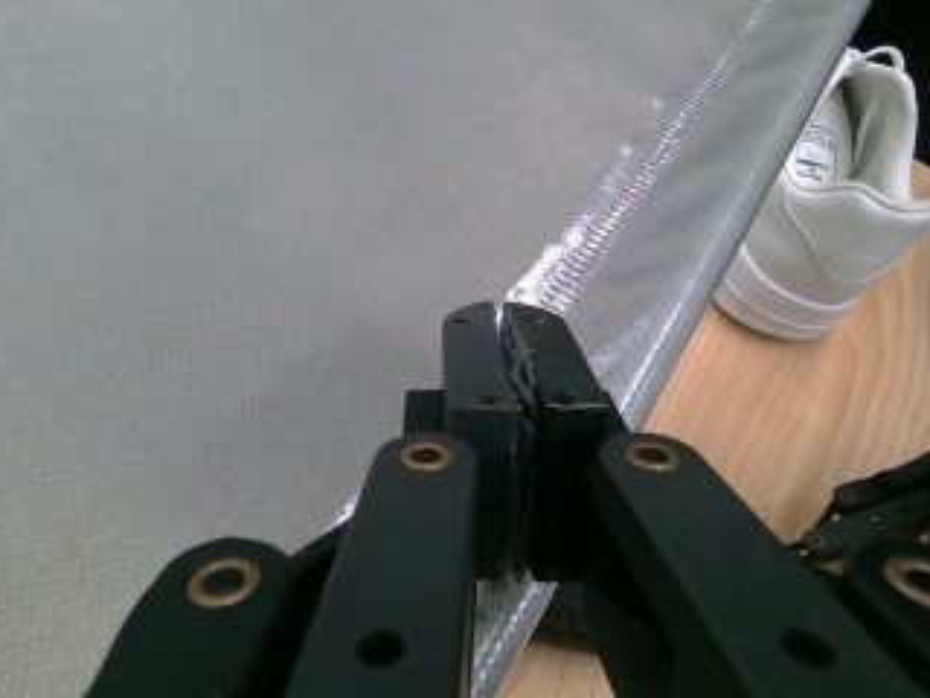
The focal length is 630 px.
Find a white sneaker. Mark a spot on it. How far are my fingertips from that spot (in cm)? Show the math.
Where the fingertips would meet: pixel (492, 360), depth ~ 11.2 cm
White sneaker: pixel (841, 222), depth ~ 30.1 cm
Ahead = object depth - fingertip depth = 30.1 - 11.2 = 18.9 cm
Right of the fingertips ~ 18.5 cm
Down from the fingertips ~ -6.3 cm
Straight-line distance = sqrt(ahead**2 + right**2 + down**2) = sqrt(18.9**2 + 18.5**2 + (-6.3)**2) = 27.2 cm
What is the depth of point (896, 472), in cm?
24.9
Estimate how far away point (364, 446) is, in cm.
11.0
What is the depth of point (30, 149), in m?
0.12
